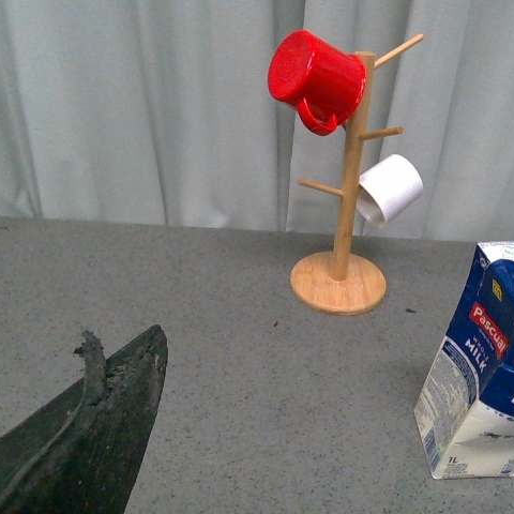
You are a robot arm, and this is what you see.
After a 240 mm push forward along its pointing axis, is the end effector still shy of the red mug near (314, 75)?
Yes
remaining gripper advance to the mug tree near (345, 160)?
15.3 in
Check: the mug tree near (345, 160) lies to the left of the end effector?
No
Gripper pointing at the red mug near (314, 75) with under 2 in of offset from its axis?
Yes
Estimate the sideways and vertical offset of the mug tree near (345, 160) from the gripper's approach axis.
1.5 in right, 2.8 in down
